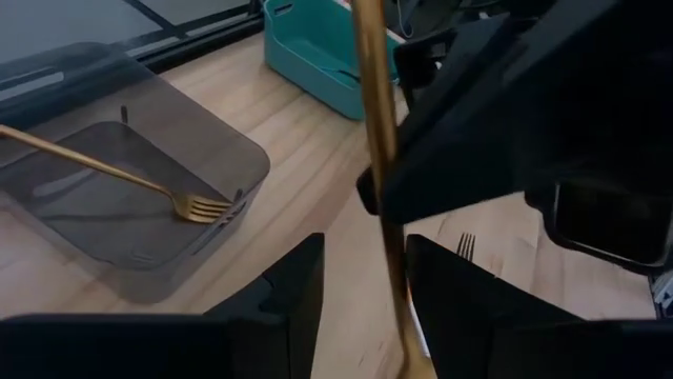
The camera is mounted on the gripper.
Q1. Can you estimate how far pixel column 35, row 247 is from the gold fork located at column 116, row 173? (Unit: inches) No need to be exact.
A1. 3

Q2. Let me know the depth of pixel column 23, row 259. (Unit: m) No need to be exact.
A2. 0.24

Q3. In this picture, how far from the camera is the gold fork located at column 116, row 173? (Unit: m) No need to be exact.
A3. 0.27

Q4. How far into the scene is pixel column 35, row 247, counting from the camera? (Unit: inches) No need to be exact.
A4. 10

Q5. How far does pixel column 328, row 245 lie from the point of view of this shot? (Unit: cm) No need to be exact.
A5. 35

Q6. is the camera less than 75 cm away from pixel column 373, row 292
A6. yep

